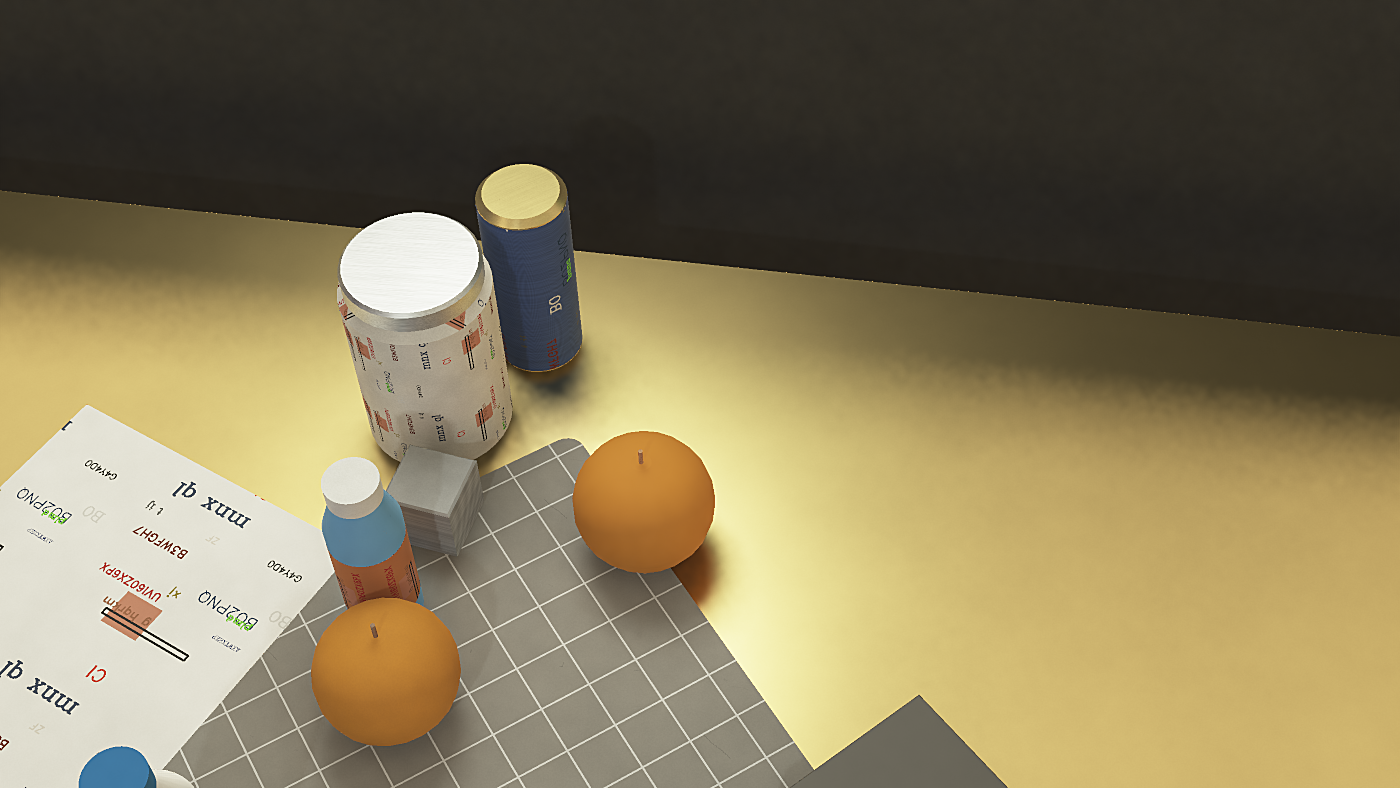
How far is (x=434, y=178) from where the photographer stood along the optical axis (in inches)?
50.52

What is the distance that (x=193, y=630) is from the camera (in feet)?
3.24

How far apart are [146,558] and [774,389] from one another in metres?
0.38

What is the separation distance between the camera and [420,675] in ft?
2.95

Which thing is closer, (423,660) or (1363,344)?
(423,660)

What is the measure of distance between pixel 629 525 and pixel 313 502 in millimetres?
209

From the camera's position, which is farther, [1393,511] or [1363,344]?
[1363,344]

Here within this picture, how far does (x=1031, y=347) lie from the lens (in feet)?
3.64

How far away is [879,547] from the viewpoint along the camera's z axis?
1.02 metres

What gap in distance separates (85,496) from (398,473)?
199 millimetres

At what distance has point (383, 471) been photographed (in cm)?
105.7

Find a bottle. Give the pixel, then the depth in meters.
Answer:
(367, 535), 0.915 meters

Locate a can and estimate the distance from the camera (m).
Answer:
(531, 265), 1.024 m

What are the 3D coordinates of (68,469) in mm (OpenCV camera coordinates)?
(-378, 45, 1061)

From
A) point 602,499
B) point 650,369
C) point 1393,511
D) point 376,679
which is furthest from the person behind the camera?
point 650,369

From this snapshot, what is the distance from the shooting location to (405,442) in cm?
103.4

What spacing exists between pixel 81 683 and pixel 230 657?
8.1 cm

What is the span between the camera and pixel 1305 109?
3.644ft

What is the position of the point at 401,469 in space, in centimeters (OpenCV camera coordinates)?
(-16.9, 4.3, 100.5)
